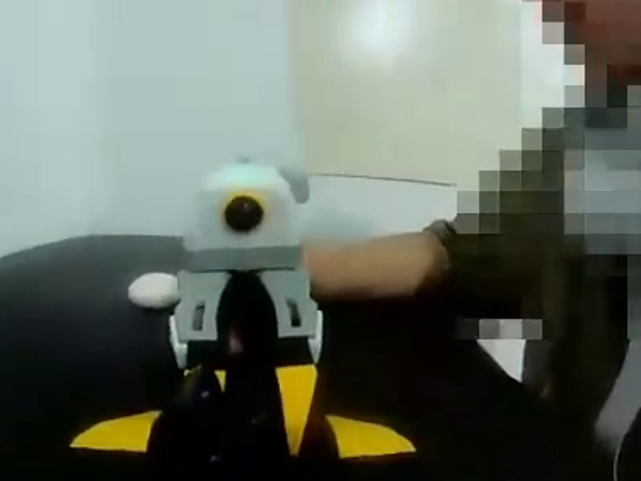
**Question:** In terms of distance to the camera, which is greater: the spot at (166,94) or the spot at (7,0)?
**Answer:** spot at (166,94)

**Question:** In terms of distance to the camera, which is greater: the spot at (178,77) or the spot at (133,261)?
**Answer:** spot at (178,77)

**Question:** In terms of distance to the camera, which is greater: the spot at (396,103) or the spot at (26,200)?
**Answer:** spot at (396,103)

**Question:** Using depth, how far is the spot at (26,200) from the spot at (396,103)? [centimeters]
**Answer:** 83.6

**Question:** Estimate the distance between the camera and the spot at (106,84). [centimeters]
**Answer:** 74.1

